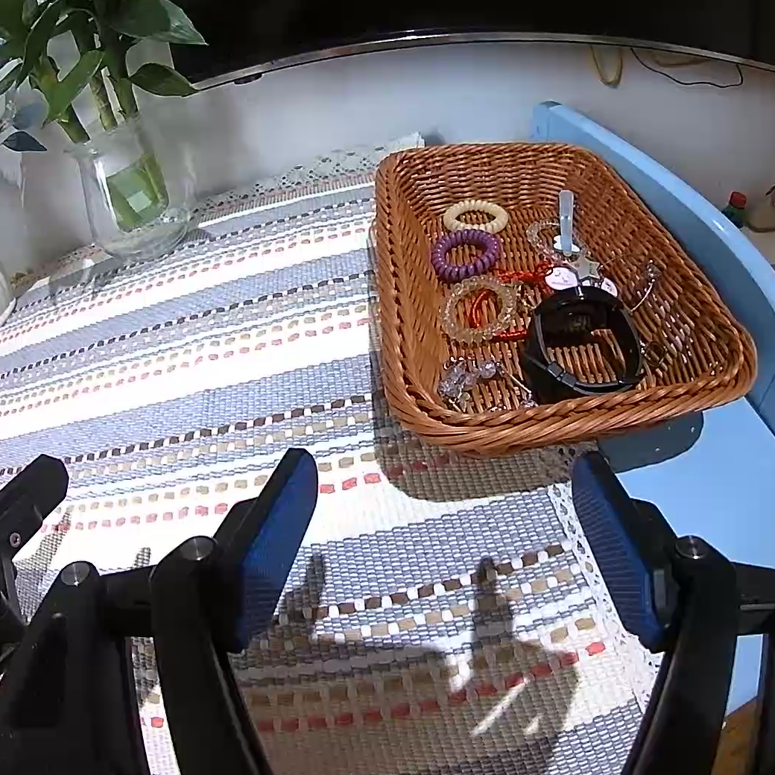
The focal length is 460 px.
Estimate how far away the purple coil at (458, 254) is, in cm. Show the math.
Physical span ≈ 5.3 cm
Endpoints: (432, 264), (499, 240)
Apparent span = √((499 - 432)² + (264 - 240)²) = 71 px
Distance from the camera = focal length · physical span / apparent span = 460 · 5.3 / 71 = 34.3 cm
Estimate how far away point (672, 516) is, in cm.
21.3
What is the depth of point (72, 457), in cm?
24.8
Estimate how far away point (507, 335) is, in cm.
27.9
